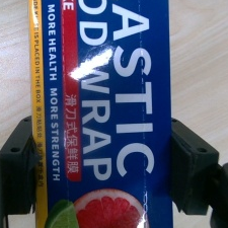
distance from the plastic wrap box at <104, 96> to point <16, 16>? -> Somewhere around 10 centimeters.
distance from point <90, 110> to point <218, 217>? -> Somewhere around 5 centimeters.
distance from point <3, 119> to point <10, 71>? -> Somewhere around 3 centimeters.
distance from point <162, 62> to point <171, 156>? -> Somewhere around 4 centimeters.
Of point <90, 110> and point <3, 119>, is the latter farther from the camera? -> yes
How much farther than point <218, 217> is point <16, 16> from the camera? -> About 6 centimeters further away.
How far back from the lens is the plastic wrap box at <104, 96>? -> Depth: 8 centimeters.
